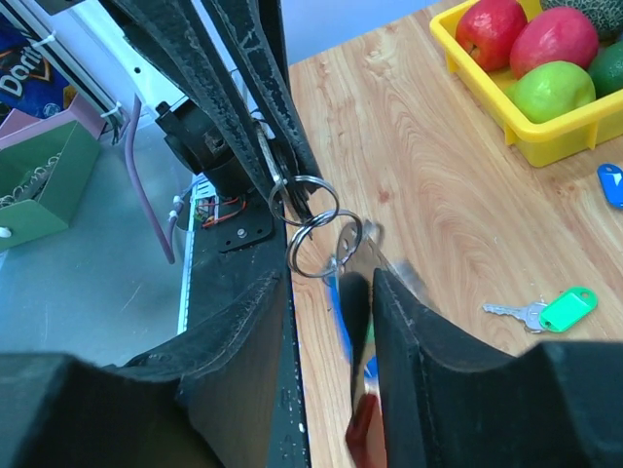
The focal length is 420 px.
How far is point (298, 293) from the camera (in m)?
0.419
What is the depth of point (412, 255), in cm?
39.7
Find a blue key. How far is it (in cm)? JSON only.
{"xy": [617, 192], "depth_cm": 35.2}
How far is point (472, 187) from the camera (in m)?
0.419
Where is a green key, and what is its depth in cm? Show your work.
Location: (571, 306)
Endpoints: (545, 327), (591, 291)
Span in pixels = sqrt((591 - 545)**2 + (327 - 291)**2) = 58 px
Real span ~ 4.7 cm
Distance from the camera = focal length * real span / span in pixels = 420 * 4.7 / 58 = 34.0 cm
